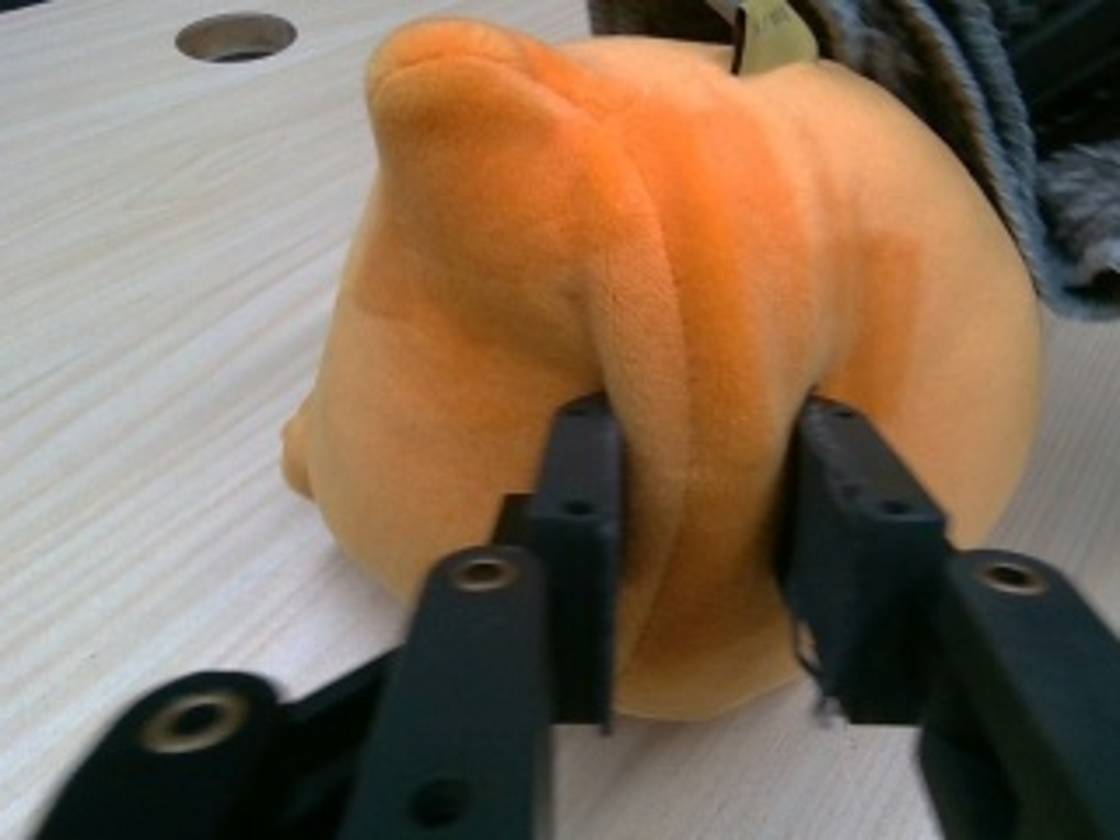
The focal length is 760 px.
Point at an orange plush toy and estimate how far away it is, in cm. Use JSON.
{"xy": [687, 264], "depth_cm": 8.9}
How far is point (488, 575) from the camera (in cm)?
7.2
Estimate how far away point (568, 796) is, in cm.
14.7
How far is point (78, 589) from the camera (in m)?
0.166
